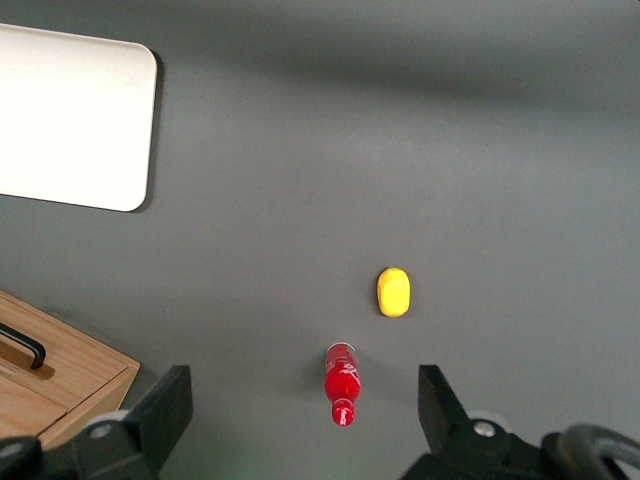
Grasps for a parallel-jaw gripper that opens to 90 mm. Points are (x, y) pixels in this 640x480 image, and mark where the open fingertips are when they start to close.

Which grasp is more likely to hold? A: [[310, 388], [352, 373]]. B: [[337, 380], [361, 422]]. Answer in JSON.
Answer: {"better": "B", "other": "misses"}

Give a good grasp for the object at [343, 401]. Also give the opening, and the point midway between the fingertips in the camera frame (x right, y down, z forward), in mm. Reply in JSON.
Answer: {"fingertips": [[321, 411], [362, 393]], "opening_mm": 59, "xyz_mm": [22, 215, 507]}

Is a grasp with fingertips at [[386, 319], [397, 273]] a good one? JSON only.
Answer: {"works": false, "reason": "finger_hits_object"}

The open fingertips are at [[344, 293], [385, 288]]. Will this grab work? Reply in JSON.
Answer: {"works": false, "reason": "finger_hits_object"}

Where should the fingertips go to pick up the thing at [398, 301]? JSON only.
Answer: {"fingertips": [[370, 290], [411, 289]]}

